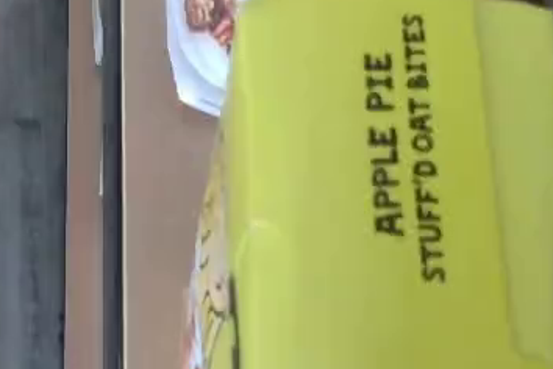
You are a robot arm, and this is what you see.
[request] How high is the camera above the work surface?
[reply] 27 cm
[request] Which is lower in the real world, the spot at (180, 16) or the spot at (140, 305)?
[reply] the spot at (140, 305)
